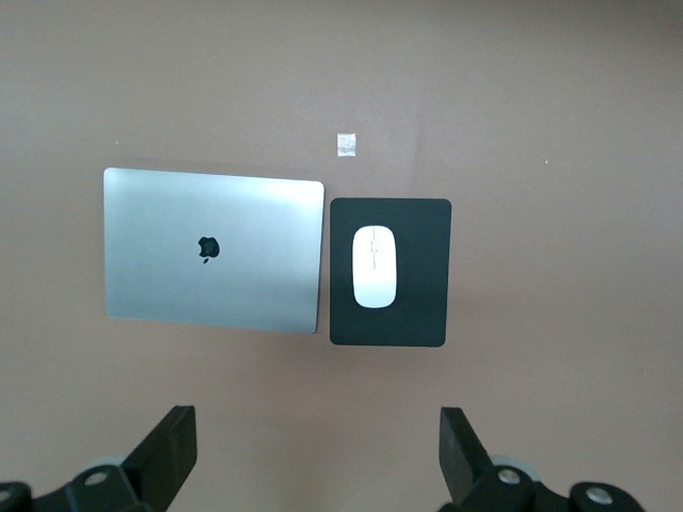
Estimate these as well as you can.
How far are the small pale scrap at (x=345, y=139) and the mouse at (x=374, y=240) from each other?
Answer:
Around 5.5 inches.
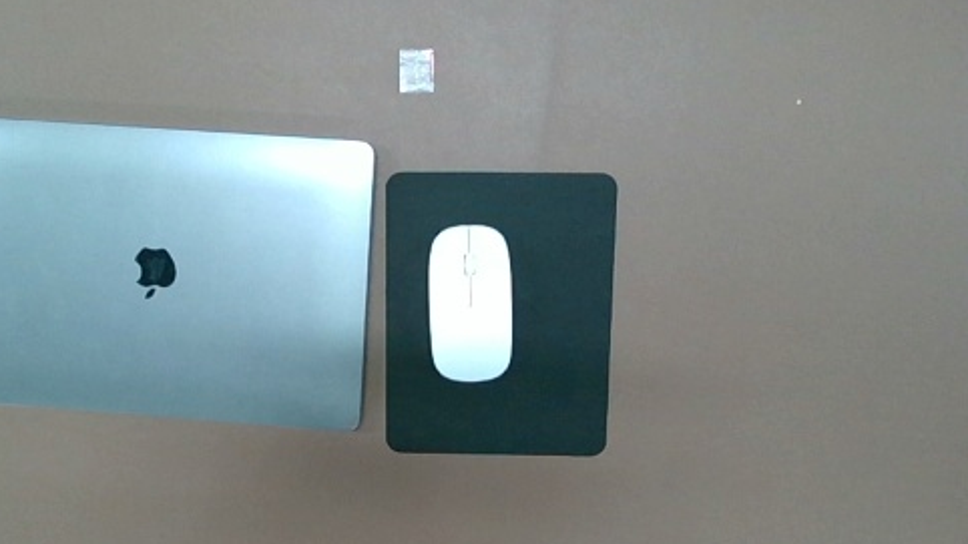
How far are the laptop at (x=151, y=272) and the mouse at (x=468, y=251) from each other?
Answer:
Around 9.0 inches.
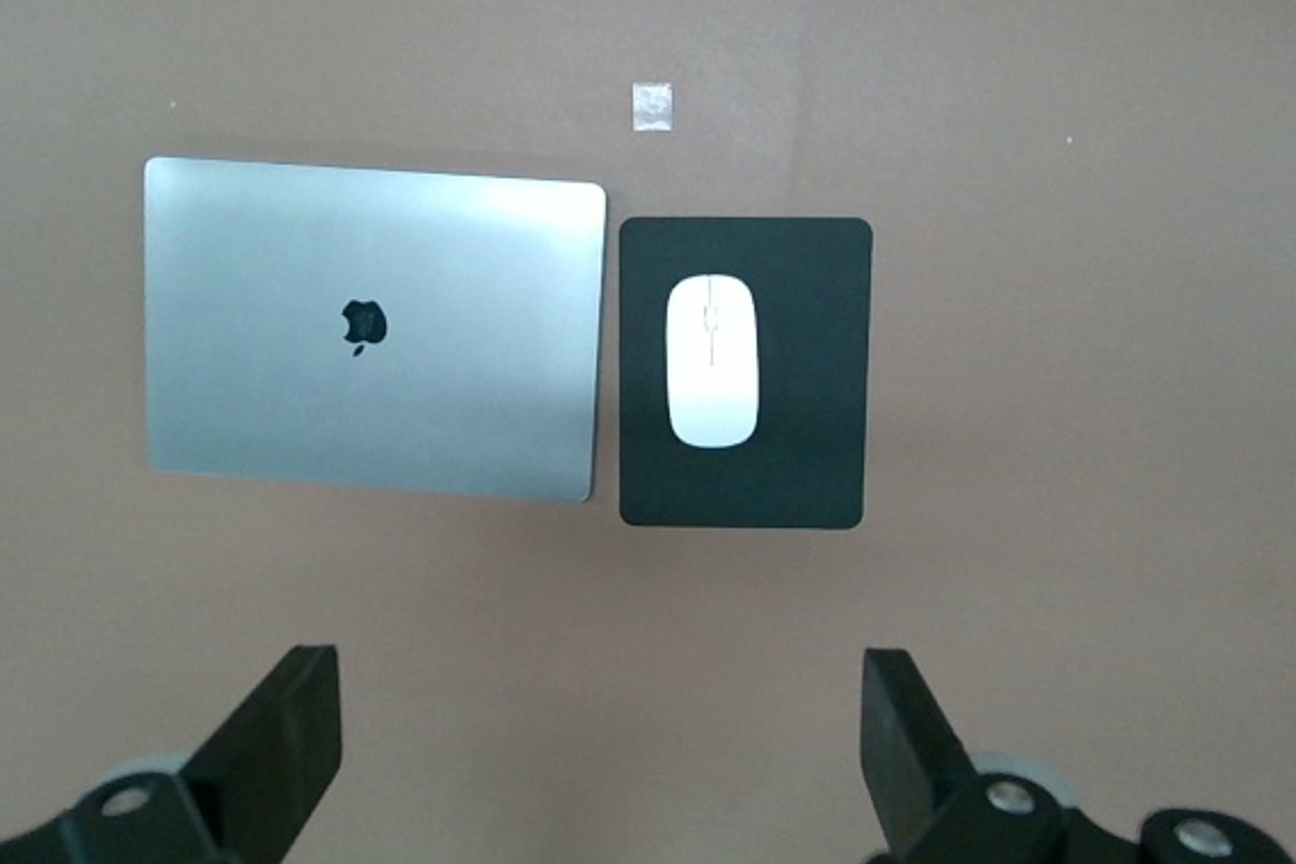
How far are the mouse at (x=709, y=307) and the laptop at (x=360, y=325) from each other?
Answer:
Around 9.0 inches.
